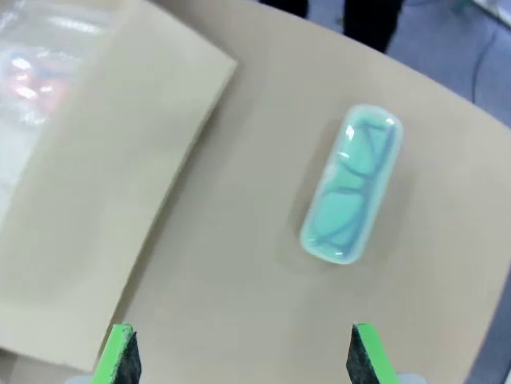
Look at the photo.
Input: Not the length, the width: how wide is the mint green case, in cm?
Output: Close to 6.2 centimetres.
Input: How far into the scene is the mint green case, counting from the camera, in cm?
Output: Around 35.1 centimetres.
